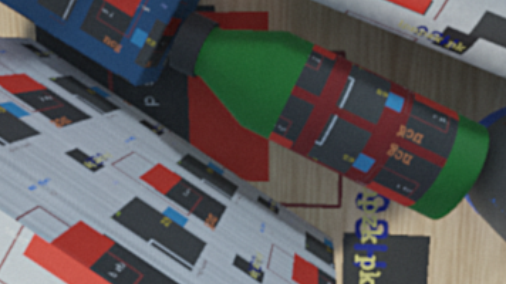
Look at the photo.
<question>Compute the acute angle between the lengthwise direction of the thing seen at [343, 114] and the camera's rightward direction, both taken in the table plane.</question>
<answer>25°</answer>
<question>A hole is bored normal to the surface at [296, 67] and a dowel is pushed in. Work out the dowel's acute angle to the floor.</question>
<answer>59°</answer>
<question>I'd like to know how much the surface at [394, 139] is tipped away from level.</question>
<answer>8°</answer>
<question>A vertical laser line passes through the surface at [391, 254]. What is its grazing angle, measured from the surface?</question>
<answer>90°</answer>
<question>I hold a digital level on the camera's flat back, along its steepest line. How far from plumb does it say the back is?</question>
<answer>76°</answer>
